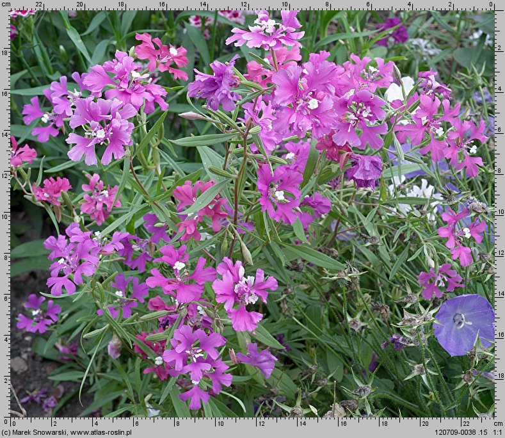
The range from the camera to the narrow lanceolate leaf at 203,139 is 39.2 centimetres.
When pixel 24,20 and the magenta flower at 126,84 are compared by distance to the camera, the closer is the magenta flower at 126,84.
The Euclidean distance from the flower cluster at 461,235 to the narrow lanceolate leaf at 203,139 measures 14.1 centimetres.
The depth of the flower cluster at 461,235 is 42.3 centimetres.
The camera's distance to pixel 107,113 comes out to 38.8 centimetres.
From the viewpoint of this photo, pixel 415,323 is 38.6 centimetres away.
